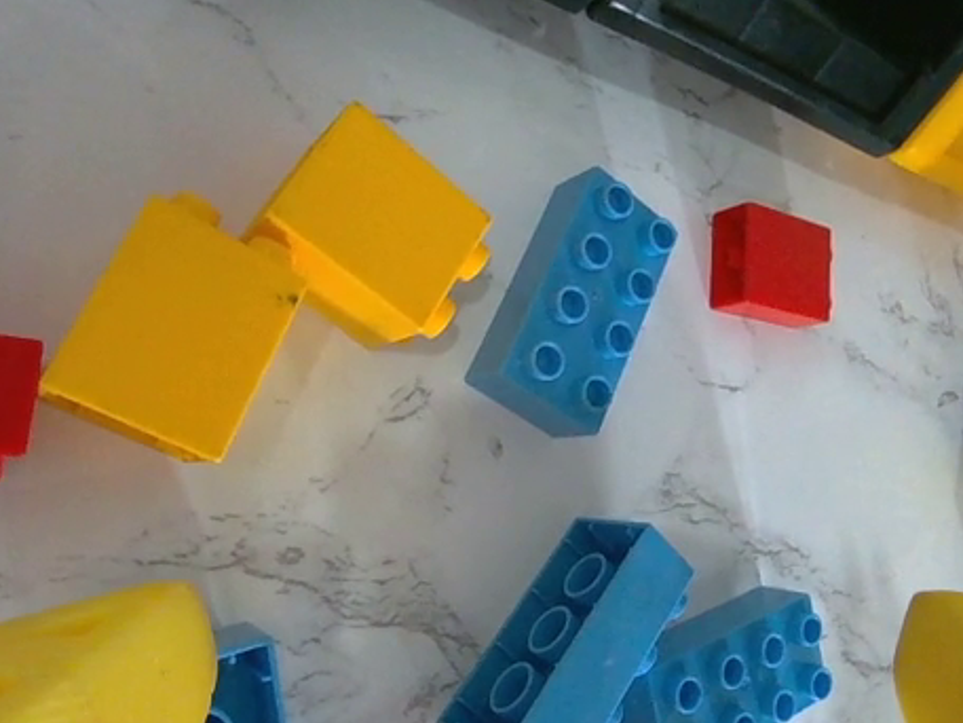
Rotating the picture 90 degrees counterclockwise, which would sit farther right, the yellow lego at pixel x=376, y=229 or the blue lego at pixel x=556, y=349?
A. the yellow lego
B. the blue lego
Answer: B.
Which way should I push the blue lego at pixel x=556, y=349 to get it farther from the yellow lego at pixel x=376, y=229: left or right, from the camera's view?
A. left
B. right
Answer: B.
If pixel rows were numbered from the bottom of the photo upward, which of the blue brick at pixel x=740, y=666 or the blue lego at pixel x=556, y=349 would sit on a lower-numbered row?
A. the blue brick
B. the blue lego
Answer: A.
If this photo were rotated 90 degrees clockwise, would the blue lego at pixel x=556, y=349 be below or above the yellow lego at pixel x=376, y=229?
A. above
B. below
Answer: B.
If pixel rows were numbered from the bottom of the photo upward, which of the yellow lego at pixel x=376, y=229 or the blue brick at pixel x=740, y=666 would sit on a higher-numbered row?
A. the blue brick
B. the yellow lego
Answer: B.
